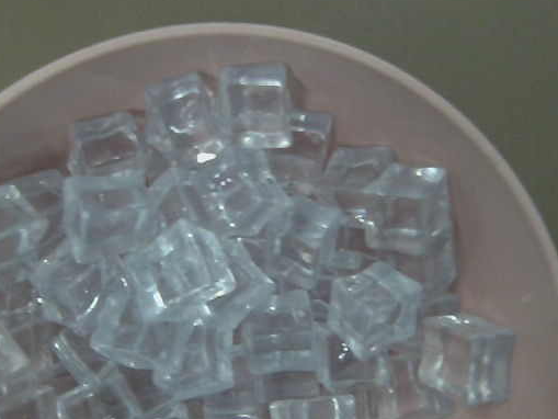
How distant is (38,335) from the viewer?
16.2 centimetres

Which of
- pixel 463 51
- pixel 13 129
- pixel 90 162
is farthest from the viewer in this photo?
pixel 463 51

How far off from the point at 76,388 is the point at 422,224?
12.7 centimetres

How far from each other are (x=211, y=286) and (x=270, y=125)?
0.184 ft

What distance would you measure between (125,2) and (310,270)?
0.514ft

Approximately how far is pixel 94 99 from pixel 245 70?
4.7 cm

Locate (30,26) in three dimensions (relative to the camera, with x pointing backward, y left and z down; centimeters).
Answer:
(-22.7, 11.5, -8.4)

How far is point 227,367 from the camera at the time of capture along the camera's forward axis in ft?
0.576

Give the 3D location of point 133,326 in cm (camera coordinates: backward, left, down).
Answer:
(-16.7, 4.8, 3.9)

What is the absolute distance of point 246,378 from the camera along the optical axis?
7.13 inches

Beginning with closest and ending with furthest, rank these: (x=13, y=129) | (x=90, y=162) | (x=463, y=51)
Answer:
(x=13, y=129) → (x=90, y=162) → (x=463, y=51)

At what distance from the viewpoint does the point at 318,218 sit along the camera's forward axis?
17.6 cm

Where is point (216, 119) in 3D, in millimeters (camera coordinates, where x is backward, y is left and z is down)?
(-166, 21, -30)

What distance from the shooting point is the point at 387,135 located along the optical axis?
6.82 inches

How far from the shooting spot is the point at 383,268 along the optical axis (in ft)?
0.583

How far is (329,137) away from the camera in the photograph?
18.0cm

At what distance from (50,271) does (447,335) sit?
13.2 centimetres

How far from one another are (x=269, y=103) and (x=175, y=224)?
50 mm

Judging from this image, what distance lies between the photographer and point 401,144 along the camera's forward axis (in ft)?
0.566

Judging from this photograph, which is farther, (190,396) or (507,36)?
(507,36)

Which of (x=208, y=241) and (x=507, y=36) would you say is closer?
(x=208, y=241)

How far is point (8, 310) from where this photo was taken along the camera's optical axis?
0.157 metres

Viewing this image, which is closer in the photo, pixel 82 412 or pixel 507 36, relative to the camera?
pixel 82 412
